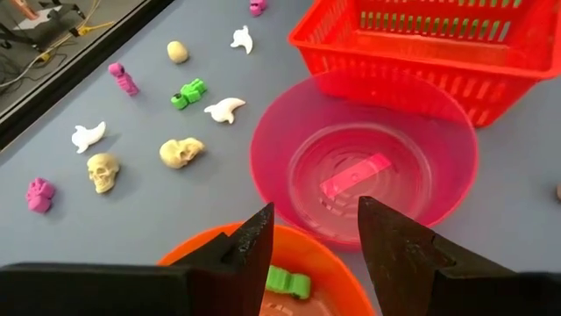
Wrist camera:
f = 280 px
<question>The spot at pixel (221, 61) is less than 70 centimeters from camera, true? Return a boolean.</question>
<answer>True</answer>
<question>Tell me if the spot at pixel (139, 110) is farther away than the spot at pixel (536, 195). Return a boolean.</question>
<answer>True</answer>
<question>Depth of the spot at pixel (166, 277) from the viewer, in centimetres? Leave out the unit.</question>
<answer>3.5</answer>
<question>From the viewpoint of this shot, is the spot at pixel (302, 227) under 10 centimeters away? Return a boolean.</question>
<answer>False</answer>
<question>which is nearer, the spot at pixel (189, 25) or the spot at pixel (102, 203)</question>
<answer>spot at pixel (102, 203)</answer>
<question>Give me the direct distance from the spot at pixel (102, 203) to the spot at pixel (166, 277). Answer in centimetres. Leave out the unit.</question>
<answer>23.7</answer>
